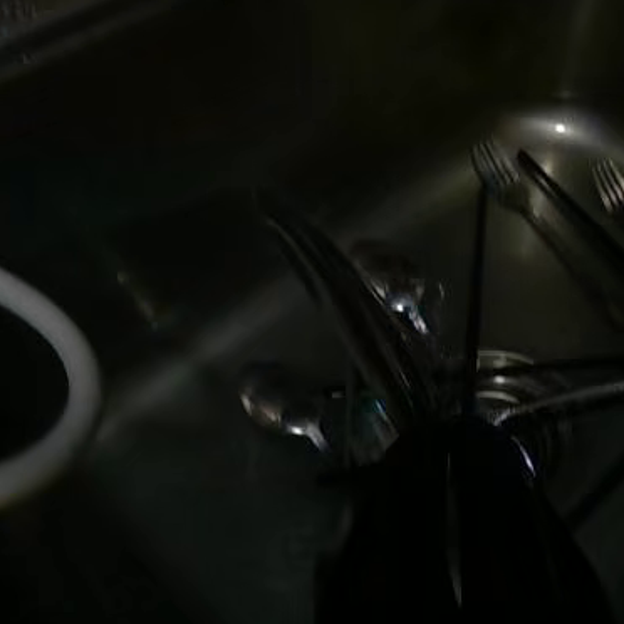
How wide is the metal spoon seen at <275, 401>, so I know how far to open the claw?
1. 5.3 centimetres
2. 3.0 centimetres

2

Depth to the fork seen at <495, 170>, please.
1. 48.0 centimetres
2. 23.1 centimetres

1

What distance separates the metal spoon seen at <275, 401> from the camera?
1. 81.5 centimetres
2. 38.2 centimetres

2

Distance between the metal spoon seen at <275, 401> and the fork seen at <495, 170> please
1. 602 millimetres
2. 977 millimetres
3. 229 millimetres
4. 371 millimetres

3

